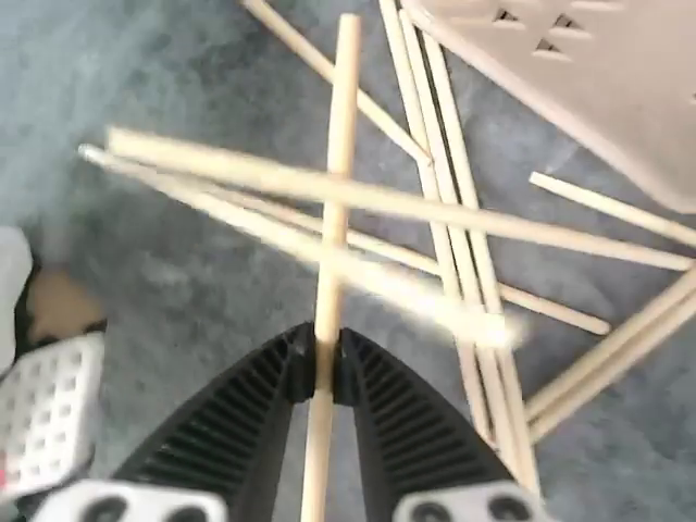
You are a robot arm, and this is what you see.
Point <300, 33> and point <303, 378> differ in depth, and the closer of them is point <303, 378>.
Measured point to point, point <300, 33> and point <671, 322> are 176 mm apart.
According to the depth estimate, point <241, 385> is 102 mm from the camera.
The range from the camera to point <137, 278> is 205 mm.
